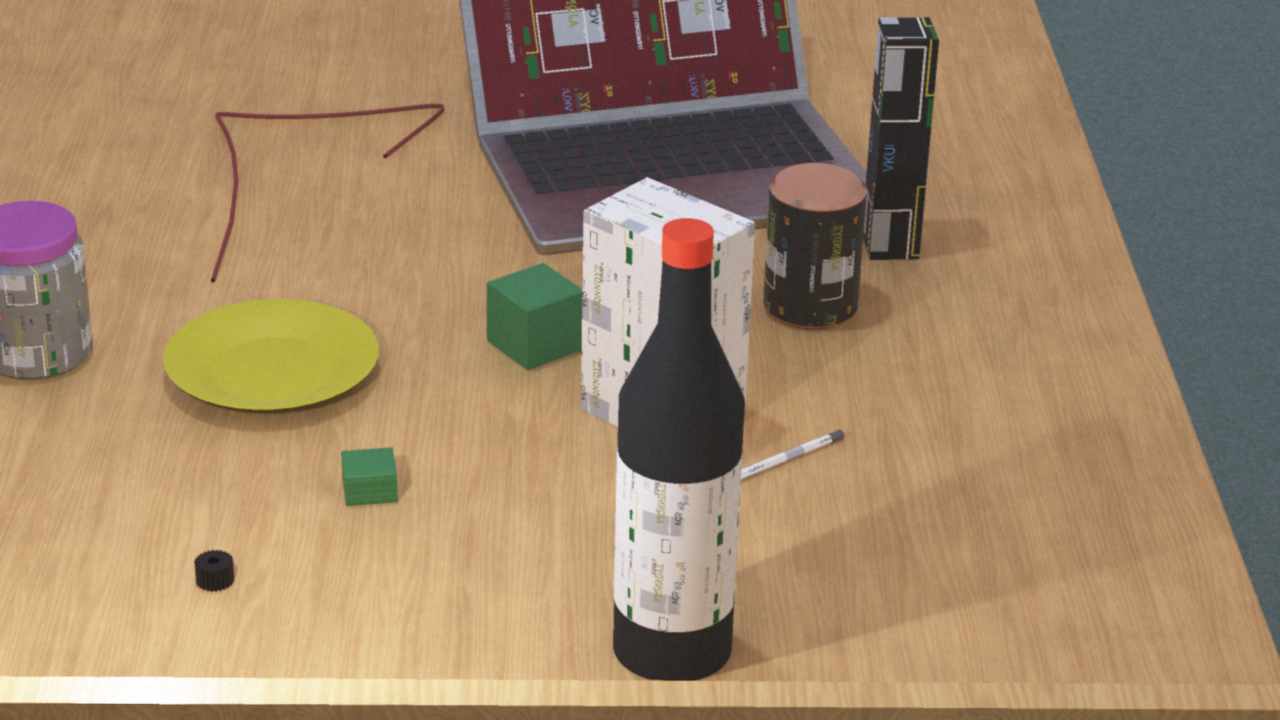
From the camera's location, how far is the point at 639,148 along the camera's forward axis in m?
2.220

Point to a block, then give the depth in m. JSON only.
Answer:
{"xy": [534, 315], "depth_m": 1.908}

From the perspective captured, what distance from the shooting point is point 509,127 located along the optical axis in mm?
2244

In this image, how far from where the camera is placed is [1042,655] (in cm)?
165.0

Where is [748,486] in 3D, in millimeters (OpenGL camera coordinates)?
(76, -88, -1806)

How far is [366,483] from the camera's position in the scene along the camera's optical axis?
176.6 cm

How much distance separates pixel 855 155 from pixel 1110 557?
0.606 m

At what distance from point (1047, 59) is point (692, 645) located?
3.297 ft

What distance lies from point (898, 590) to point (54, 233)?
0.659 meters

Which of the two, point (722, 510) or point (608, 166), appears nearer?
point (722, 510)

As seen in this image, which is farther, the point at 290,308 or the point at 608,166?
the point at 608,166

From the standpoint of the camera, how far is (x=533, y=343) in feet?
6.300

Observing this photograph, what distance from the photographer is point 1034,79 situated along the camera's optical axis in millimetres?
2389

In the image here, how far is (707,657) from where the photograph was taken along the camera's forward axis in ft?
5.298

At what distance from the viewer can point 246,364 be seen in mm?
1921

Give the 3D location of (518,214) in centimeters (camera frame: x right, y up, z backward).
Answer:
(-10.0, 12.0, -212.8)

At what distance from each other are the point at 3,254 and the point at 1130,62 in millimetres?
2723

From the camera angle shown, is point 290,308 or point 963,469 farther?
point 290,308
